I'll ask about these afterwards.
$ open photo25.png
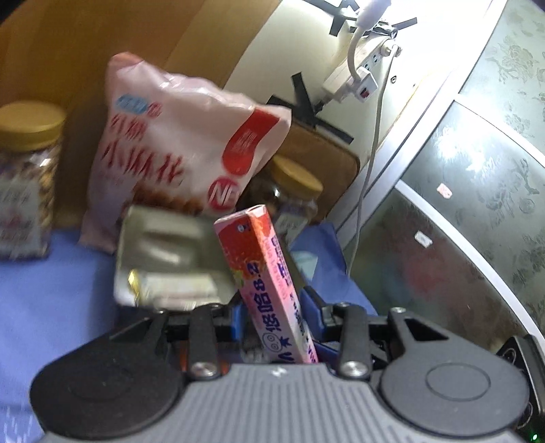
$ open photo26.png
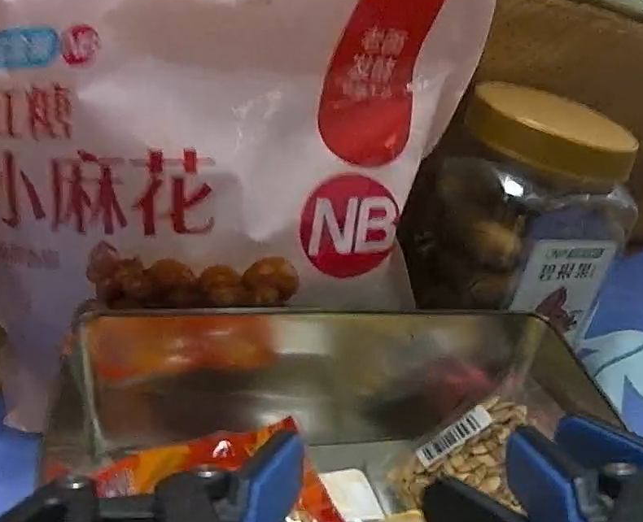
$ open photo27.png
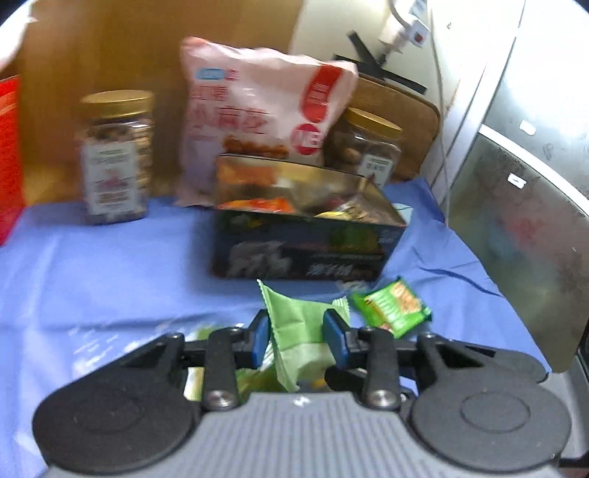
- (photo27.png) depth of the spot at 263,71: 282 millimeters
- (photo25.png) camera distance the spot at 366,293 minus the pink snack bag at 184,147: 342 millimeters
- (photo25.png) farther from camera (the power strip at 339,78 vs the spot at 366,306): the spot at 366,306
